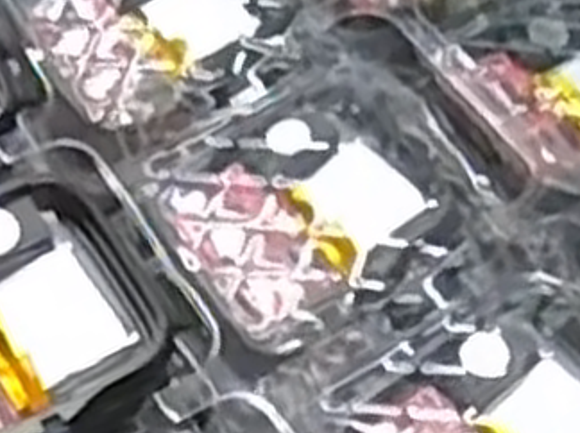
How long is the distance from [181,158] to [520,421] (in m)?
0.068

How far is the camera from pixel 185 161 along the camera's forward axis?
22.6cm

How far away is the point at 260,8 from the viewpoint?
24.5cm

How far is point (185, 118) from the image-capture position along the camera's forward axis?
0.758ft

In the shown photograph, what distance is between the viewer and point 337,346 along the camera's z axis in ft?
0.676

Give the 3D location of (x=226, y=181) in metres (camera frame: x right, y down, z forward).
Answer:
(-0.010, -0.005, 0.224)

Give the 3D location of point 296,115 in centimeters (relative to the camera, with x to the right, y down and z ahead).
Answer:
(0.1, -1.7, 23.6)

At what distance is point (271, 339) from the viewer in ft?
0.678

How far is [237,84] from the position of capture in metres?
0.236

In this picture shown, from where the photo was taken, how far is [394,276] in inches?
8.43

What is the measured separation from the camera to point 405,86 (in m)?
0.238

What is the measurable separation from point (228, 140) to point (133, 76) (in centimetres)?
2.0

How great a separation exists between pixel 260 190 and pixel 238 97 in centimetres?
1.9

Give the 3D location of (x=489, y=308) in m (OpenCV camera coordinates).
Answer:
(0.030, 0.014, 0.213)

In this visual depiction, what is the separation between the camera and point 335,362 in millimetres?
204
